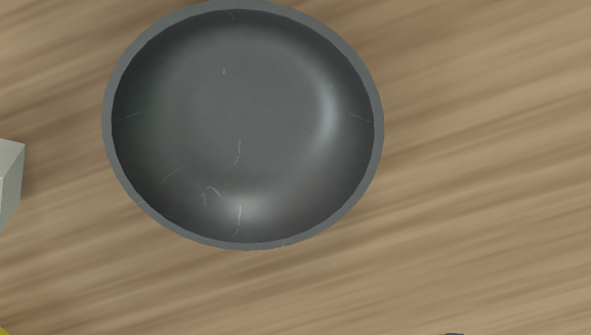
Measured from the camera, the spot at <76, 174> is 10.2 inches away.
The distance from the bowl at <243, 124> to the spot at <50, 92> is 2.5 inches.
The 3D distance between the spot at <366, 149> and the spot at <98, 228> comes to 4.1 inches.
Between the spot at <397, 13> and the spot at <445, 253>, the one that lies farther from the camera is the spot at <445, 253>.
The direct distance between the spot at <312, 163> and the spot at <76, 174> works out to 3.2 inches.
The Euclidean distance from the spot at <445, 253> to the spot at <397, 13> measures 3.7 inches.
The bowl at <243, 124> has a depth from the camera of 9.6 inches.
